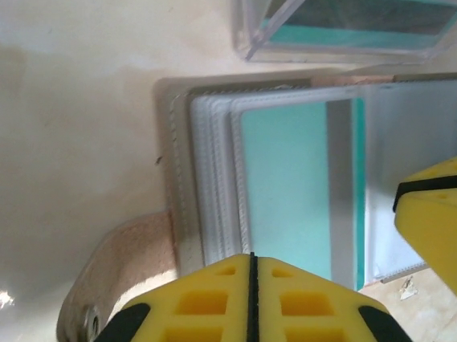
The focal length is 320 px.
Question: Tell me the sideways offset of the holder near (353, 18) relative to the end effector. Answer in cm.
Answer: 4 centimetres right, approximately.

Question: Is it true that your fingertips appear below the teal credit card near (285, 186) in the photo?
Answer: Yes.

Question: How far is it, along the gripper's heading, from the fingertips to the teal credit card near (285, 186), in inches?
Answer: 1 inch.

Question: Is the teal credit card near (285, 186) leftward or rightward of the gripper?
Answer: Hmm, right.

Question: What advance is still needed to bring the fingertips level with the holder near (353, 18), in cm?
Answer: Something like 5 centimetres.

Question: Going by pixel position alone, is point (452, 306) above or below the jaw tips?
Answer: Point (452, 306) appears below the jaw tips in the image.

